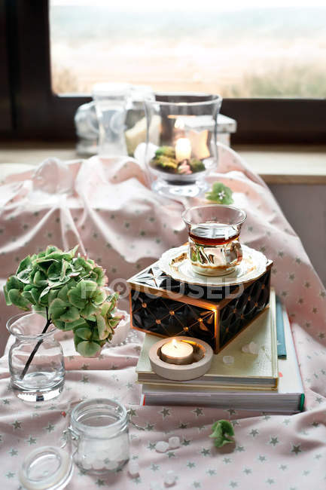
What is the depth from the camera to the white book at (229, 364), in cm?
88.5
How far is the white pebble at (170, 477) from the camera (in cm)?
74.3
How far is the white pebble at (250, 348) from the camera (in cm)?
93.6
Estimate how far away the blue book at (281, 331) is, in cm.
104.3
